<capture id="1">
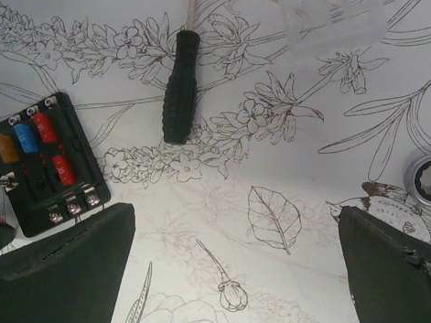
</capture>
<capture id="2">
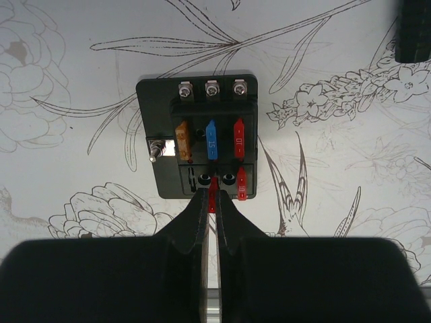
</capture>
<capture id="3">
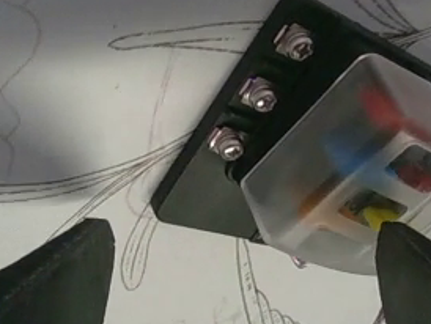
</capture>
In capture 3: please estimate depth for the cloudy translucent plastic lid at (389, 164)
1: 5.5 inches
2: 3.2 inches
1
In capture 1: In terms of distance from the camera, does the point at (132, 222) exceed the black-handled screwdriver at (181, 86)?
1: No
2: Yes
1
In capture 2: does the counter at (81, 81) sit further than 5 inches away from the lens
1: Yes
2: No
1
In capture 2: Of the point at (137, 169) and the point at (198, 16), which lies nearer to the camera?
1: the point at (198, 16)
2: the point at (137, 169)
1
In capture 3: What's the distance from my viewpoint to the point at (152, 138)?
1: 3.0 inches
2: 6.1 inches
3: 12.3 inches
2
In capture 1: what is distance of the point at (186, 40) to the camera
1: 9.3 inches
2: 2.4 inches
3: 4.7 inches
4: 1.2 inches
1
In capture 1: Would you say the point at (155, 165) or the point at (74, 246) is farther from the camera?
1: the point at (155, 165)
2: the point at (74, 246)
1
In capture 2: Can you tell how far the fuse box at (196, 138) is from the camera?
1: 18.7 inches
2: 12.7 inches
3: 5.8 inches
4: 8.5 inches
3
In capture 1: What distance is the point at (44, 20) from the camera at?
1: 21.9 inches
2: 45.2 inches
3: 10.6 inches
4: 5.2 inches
3
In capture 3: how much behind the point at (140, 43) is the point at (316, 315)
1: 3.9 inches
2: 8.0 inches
1
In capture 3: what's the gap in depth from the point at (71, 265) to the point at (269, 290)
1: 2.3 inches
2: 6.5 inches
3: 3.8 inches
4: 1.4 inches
3
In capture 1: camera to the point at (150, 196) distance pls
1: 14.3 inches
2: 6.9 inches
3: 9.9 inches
3
